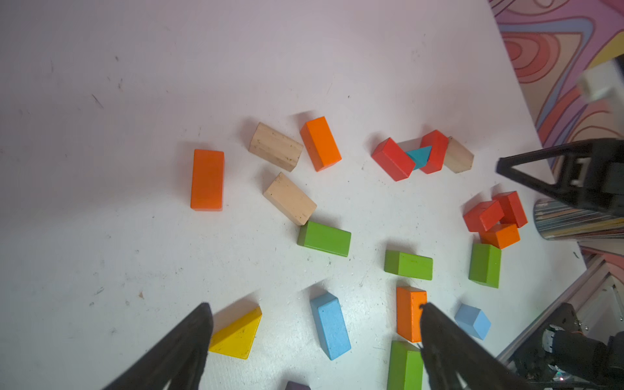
Compared with the fingertips, the orange block near (319, 142) sits off to the side by 9 millimeters to the right.
To center on the yellow triangle, the arm must translate left.
The tool-frame vertical offset from the gripper line to the orange block near (319, 142) comes out to 12 millimeters up.
Lining my fingers up with the orange brick near (410, 297) takes a sideways move of 132 millimeters to the right.
